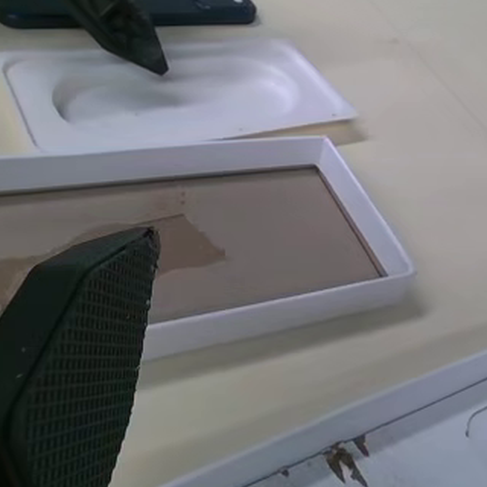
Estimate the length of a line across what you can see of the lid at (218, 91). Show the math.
Actual span ≈ 16.7 cm
Edges: (15, 104), (331, 85)
Apparent span = √((331 − 15)² + (104 − 85)²) = 317 px
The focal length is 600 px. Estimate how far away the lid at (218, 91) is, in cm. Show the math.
Distance from the camera = focal length × actual span ÷ apparent span = 600 × 16.7 ÷ 317 = 31.6 cm
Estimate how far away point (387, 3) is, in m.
0.46
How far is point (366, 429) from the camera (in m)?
0.20
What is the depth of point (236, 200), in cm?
26.9
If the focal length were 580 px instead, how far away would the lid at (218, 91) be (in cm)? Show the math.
Distance from the camera = focal length × actual span ÷ apparent span = 580 × 16.7 ÷ 317 = 30.6 cm
